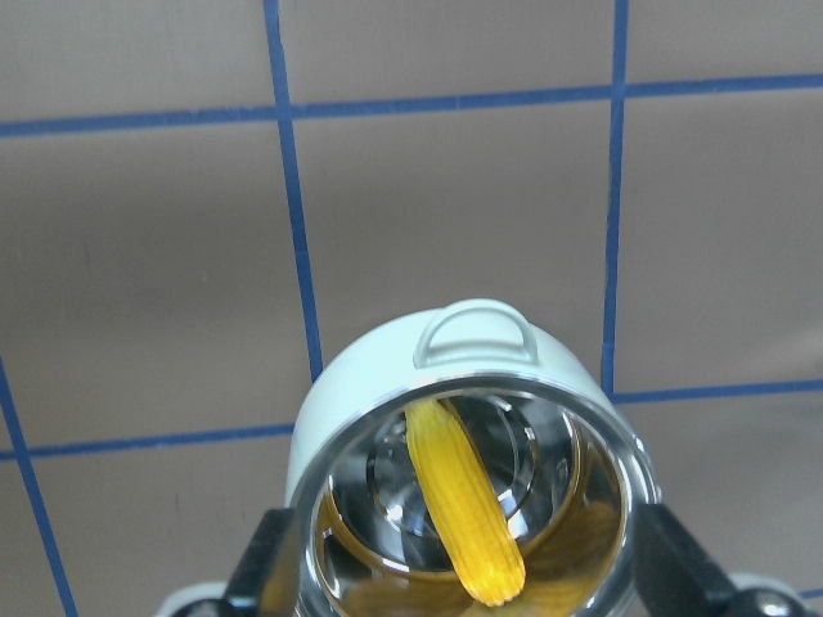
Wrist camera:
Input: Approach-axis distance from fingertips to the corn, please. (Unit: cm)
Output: Approx. 24.3 centimeters.
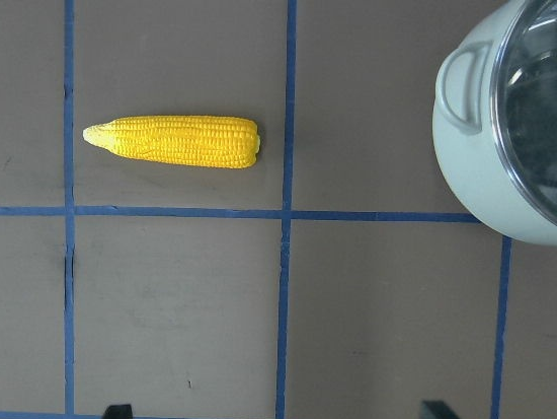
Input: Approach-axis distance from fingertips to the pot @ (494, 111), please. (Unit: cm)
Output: Approx. 22.3 centimeters.
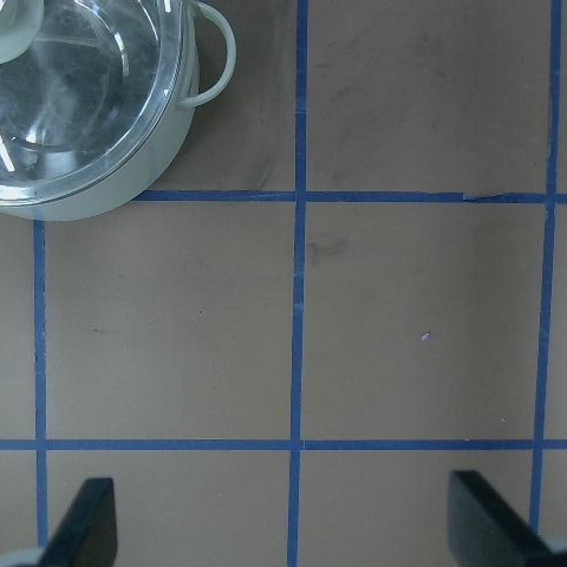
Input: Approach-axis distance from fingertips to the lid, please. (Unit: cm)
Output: Approx. 28.5 centimeters.
